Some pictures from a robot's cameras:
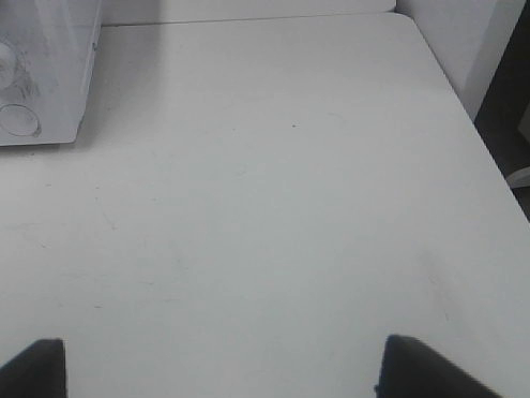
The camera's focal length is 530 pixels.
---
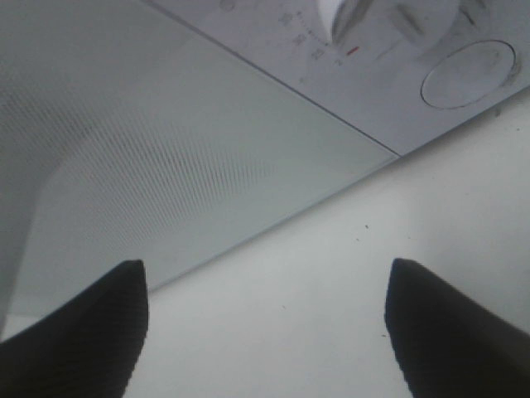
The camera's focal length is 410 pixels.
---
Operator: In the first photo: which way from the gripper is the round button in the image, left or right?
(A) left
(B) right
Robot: A
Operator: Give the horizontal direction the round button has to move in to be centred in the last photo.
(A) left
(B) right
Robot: A
